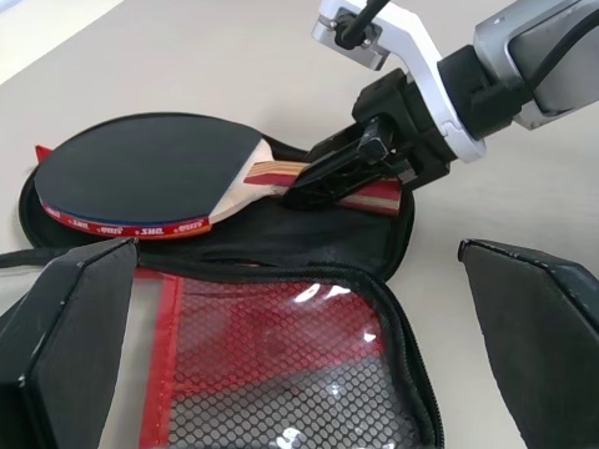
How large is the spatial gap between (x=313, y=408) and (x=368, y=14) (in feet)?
0.610

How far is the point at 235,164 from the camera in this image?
0.342 metres

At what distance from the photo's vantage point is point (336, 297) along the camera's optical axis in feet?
0.828

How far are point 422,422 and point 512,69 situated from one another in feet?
0.556

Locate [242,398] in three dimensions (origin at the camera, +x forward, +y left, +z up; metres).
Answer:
(0.209, 0.024, -0.074)

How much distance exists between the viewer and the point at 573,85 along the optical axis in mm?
240

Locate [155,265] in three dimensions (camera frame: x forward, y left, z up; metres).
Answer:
(0.269, 0.080, -0.023)

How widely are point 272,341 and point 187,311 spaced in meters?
0.047

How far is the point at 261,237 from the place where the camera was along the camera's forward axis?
0.309 m

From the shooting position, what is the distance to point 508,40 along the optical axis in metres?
0.241

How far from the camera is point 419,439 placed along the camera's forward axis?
0.659ft

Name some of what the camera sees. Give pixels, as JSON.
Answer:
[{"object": "paddle", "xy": [144, 175]}]

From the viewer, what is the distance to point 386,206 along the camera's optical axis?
1.024ft

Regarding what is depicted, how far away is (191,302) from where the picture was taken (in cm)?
25.2

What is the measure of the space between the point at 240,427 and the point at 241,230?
5.53 inches

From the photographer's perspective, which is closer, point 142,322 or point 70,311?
point 70,311

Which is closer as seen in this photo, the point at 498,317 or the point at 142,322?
the point at 498,317

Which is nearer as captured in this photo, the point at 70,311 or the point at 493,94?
the point at 70,311
